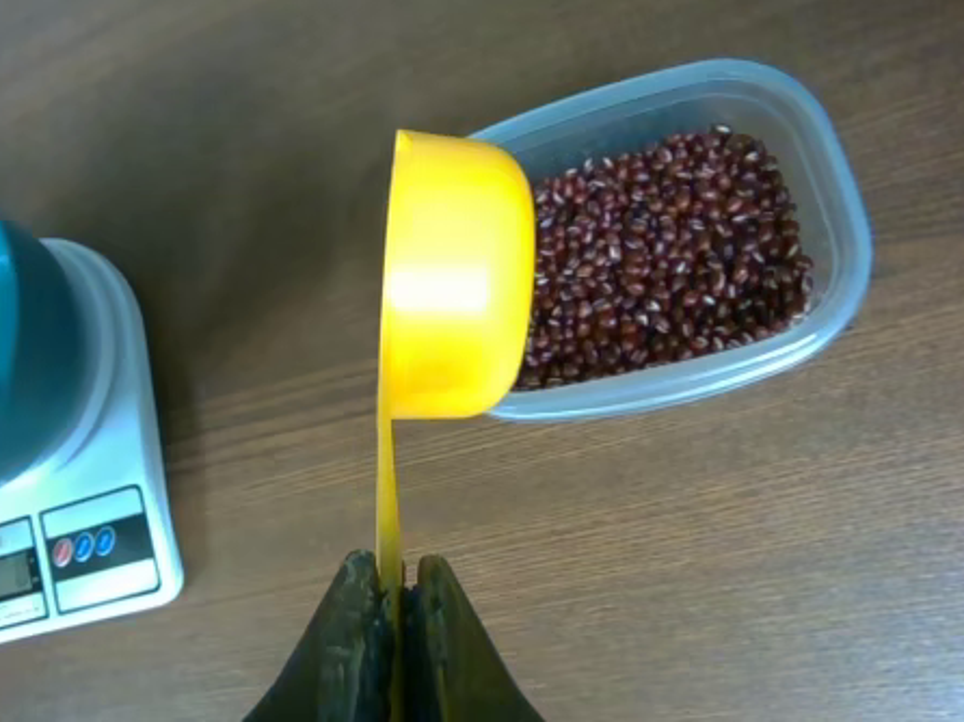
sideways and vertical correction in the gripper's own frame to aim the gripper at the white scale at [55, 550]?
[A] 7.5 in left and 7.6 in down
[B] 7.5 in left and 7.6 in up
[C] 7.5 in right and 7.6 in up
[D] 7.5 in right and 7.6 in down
[A] 7.5 in left and 7.6 in down
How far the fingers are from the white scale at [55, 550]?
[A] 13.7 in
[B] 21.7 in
[A] 13.7 in
